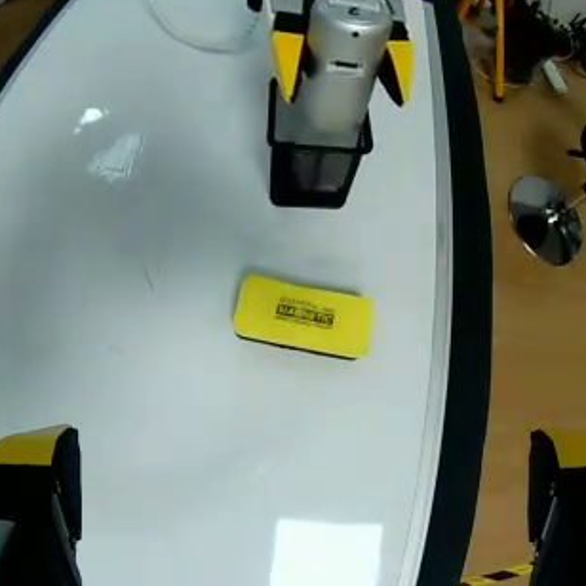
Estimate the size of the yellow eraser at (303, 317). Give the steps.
True size ≈ 10.6 cm
Edges: (238, 304), (369, 330)
Apparent size = √((369 − 238)² + (330 − 304)²) = 134 px
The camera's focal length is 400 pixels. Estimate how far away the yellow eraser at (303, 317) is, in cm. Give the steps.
Distance = focal length × true size ÷ apparent size = 400 × 10.6 ÷ 134 = 31.6 cm
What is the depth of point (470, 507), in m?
0.30
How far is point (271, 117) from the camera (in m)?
0.29
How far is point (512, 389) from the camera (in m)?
1.13
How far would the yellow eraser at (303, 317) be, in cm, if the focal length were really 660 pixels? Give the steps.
Distance = focal length × true size ÷ apparent size = 660 × 10.6 ÷ 134 = 52.2 cm
